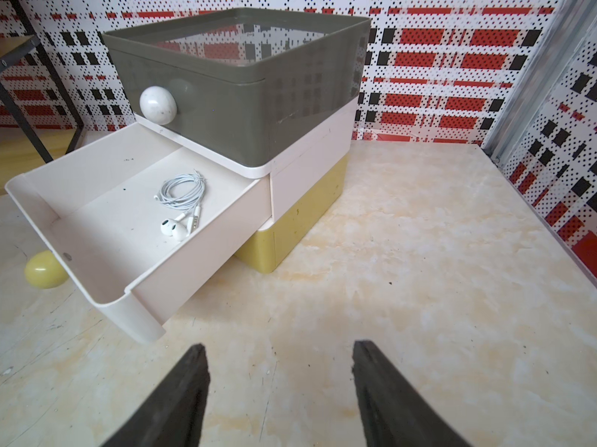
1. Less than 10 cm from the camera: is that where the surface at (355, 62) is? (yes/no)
No.
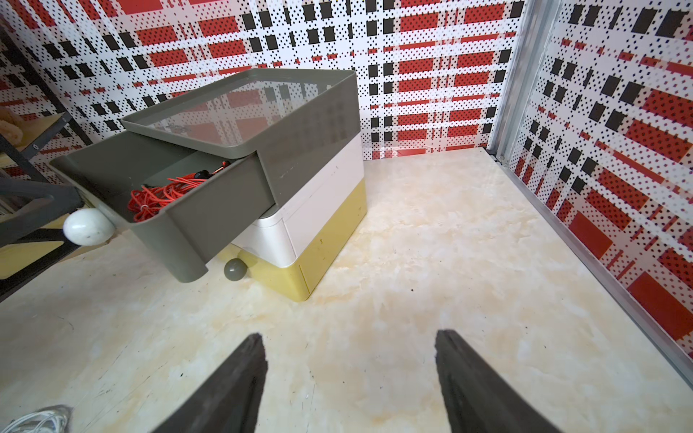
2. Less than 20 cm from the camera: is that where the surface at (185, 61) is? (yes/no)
No.
